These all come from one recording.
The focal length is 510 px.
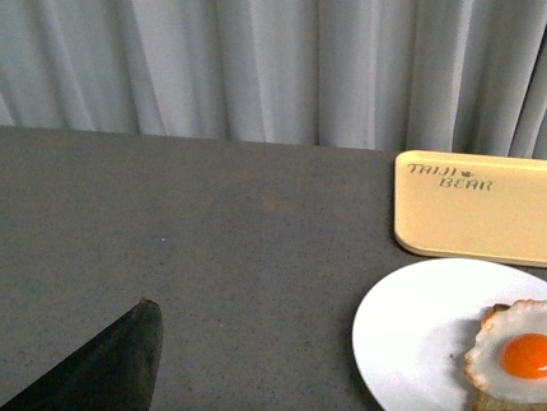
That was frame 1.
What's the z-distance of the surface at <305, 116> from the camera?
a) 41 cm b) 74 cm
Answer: b
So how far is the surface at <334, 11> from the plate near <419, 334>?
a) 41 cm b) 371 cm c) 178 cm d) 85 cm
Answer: a
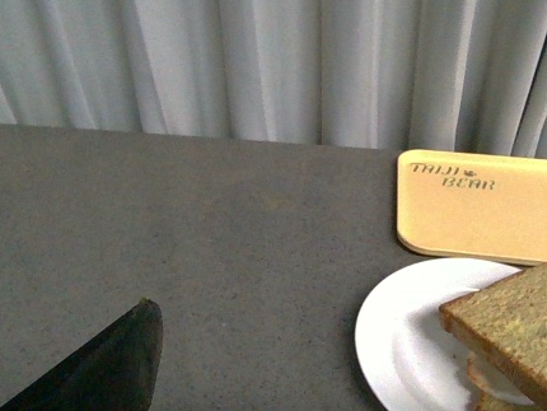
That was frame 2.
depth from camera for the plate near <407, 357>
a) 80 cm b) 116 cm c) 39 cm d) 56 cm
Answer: c
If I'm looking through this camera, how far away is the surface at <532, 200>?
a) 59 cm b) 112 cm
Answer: a
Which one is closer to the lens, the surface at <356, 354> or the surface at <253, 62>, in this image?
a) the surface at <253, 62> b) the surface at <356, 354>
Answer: b
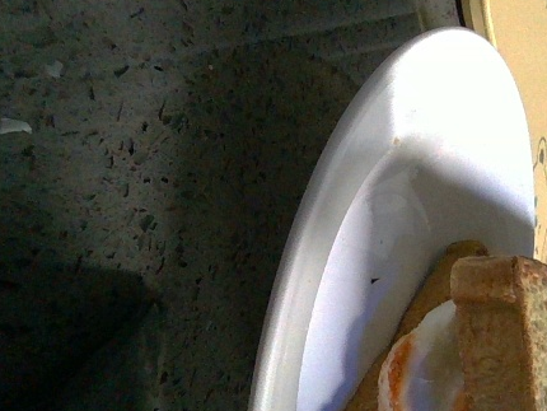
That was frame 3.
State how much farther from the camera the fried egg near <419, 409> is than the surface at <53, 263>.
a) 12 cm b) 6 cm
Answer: b
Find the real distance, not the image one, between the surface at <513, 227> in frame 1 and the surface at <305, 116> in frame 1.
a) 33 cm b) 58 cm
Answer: a
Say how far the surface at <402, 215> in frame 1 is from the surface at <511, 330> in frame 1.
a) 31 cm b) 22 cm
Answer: b
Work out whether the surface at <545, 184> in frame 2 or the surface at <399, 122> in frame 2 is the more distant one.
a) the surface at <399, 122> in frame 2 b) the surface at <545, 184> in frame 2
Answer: a
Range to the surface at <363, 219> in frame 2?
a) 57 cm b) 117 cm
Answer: a
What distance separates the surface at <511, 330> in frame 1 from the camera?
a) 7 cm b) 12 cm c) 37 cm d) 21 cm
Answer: c
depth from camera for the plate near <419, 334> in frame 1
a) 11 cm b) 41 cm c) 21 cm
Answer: b
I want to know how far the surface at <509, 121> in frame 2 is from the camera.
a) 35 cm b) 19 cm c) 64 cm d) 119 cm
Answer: c
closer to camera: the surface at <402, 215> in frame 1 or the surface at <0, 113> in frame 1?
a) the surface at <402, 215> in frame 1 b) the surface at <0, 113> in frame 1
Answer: a
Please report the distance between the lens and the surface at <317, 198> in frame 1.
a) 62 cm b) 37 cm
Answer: a
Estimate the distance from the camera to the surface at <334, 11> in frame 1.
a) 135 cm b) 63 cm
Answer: b
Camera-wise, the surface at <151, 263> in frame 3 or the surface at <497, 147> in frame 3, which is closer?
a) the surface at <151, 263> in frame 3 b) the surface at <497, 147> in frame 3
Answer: a
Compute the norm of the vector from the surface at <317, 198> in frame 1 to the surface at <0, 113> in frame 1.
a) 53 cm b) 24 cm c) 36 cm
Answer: a
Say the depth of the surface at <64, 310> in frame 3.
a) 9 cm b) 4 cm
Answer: a
